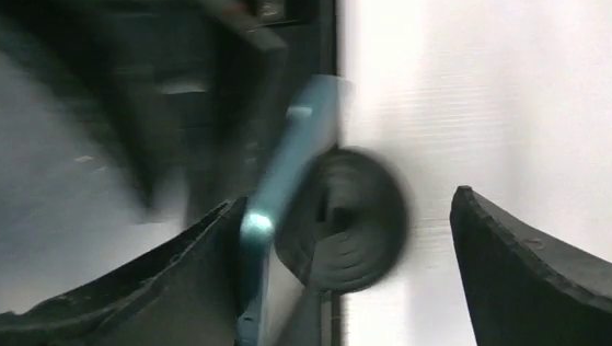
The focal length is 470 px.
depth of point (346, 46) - 42.4cm
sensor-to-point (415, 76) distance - 39.9cm
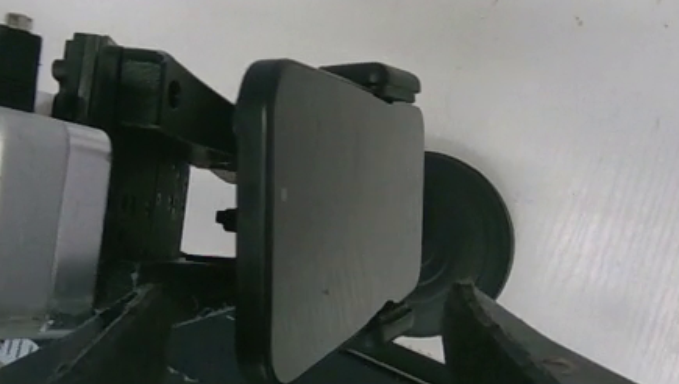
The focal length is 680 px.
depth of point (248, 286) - 16.2cm
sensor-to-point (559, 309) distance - 38.4cm
